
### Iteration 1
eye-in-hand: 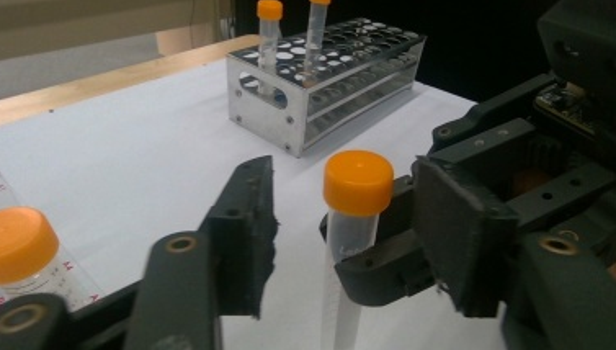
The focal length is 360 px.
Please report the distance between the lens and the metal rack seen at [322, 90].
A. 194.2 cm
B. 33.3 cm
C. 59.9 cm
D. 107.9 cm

B


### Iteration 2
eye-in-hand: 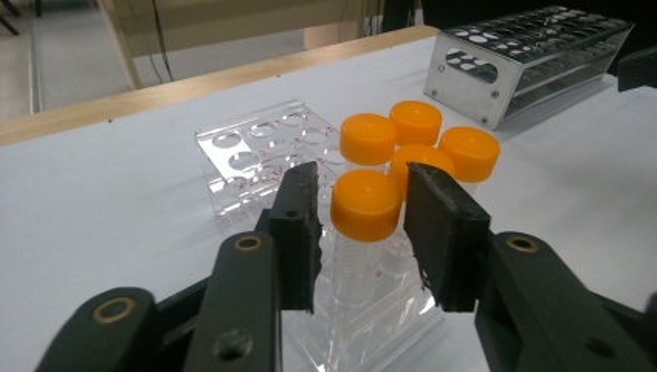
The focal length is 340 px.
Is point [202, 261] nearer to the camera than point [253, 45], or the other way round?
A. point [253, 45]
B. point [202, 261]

B

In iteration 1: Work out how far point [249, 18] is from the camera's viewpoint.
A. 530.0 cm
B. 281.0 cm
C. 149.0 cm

C

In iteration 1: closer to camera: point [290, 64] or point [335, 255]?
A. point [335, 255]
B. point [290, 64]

A

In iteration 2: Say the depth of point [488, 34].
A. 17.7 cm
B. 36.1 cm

B

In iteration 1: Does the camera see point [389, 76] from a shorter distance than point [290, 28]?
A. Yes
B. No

A

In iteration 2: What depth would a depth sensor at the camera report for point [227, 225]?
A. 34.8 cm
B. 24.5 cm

B

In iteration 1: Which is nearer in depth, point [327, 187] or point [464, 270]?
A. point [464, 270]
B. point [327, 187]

A

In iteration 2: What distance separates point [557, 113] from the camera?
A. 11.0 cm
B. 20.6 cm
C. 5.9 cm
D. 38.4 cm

D

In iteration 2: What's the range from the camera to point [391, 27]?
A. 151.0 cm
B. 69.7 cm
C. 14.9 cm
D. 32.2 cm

A

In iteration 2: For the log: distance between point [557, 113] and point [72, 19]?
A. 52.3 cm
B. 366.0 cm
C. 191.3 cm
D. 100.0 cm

B

